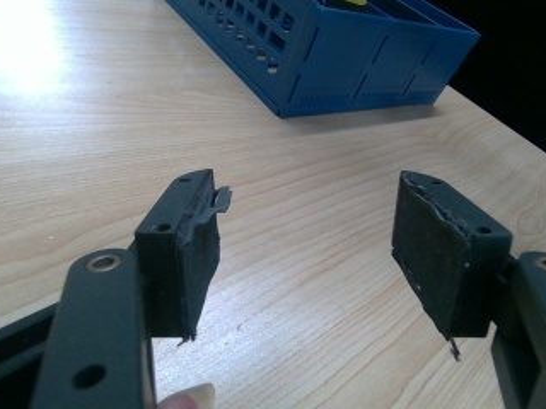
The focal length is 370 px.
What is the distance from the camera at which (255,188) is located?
234 millimetres

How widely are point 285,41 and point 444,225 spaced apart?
0.783ft

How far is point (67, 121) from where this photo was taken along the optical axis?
0.223 m

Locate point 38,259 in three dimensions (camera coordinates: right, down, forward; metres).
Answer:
(-0.099, 0.023, 0.158)

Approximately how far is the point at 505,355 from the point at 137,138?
21.8 cm

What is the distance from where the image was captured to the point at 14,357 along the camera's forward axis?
2.58 inches

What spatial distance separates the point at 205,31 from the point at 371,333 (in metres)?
0.314

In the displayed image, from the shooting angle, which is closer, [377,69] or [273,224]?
[273,224]

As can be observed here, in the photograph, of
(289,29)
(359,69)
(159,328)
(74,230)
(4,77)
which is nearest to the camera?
(159,328)

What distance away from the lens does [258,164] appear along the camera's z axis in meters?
0.252

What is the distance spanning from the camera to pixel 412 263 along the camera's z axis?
3.92 inches

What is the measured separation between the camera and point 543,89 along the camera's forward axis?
53.4 cm

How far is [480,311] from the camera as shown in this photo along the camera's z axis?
80 millimetres

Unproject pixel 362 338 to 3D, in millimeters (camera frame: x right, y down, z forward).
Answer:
(44, 66, 180)

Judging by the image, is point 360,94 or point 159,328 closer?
point 159,328

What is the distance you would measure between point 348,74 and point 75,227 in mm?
243

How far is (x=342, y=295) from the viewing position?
0.639ft

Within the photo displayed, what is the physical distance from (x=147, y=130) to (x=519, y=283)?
0.224 meters

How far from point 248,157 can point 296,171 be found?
3.5cm

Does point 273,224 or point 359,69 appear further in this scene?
point 359,69

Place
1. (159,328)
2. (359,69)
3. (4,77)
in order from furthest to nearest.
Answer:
(359,69)
(4,77)
(159,328)

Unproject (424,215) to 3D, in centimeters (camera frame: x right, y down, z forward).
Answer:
(3.8, 0.3, 9.2)

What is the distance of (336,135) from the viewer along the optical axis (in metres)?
0.316
